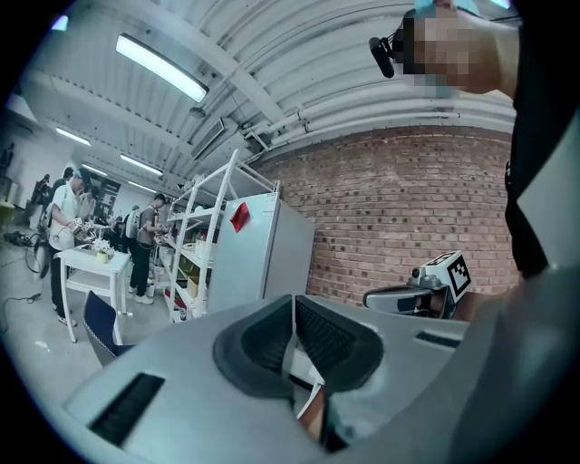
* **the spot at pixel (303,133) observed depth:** 131 cm
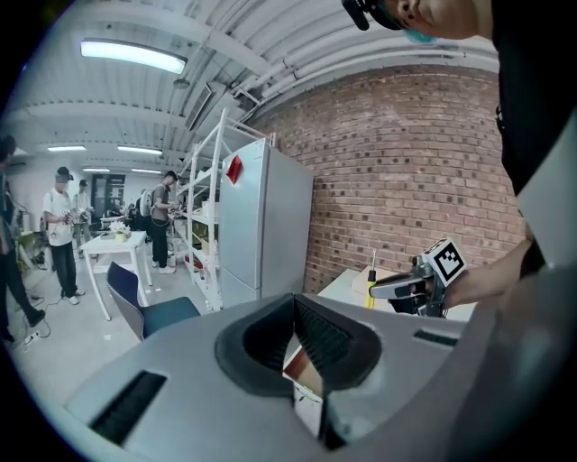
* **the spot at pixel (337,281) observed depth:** 78 cm
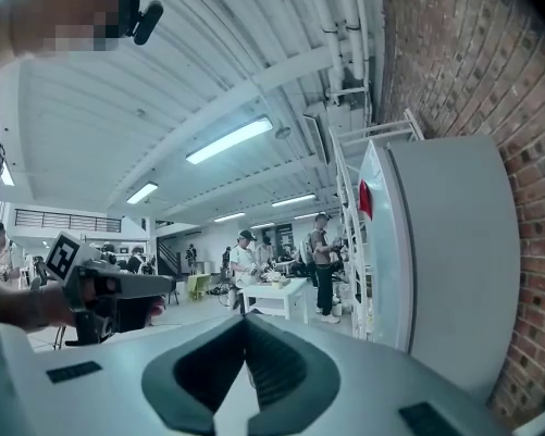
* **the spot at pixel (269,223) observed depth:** 449 cm
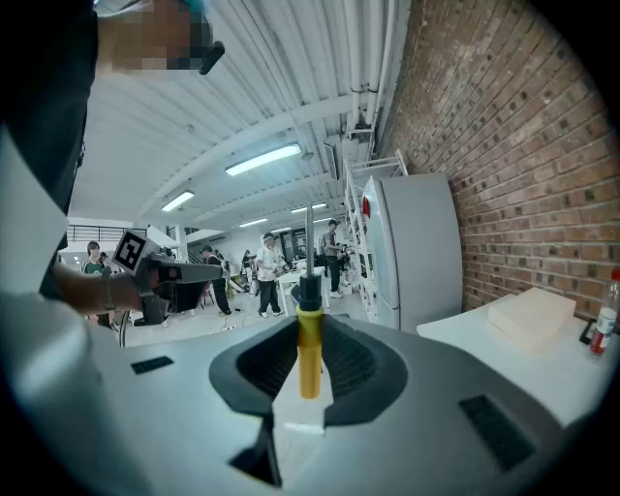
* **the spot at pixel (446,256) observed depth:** 73 cm
